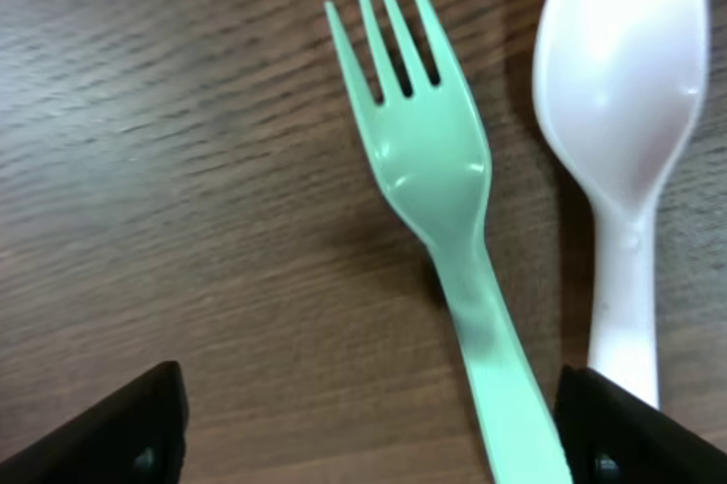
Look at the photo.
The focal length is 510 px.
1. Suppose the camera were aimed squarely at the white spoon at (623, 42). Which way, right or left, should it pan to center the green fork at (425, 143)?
left
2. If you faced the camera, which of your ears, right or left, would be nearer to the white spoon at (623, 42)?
left
